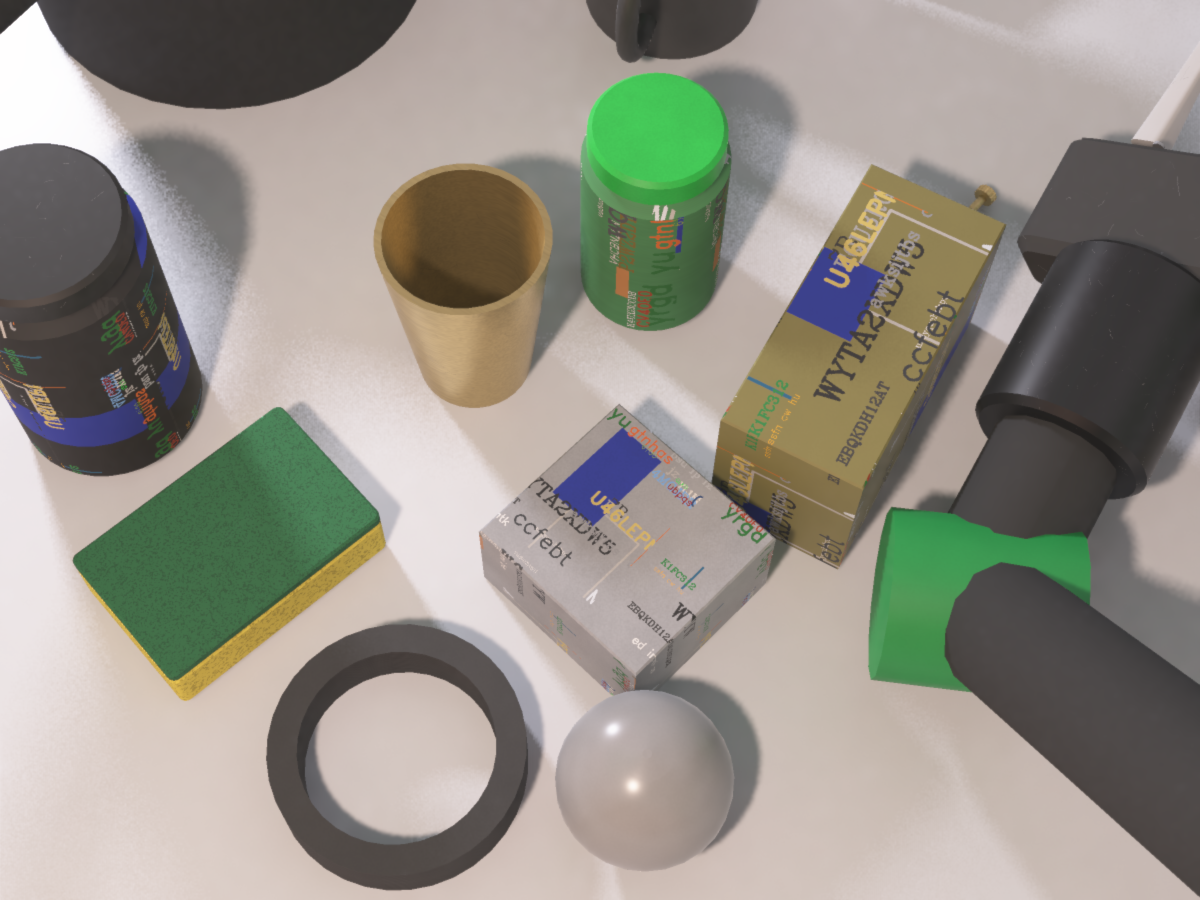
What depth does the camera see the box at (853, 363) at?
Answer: approximately 73.3 centimetres
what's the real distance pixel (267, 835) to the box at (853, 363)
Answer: approximately 29.0 centimetres
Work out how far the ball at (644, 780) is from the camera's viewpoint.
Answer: approximately 67.3 centimetres
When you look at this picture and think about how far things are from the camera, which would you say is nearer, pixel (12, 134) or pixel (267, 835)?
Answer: pixel (267, 835)
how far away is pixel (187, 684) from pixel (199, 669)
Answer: approximately 0.8 centimetres
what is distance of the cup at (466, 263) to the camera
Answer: approximately 80.0 centimetres
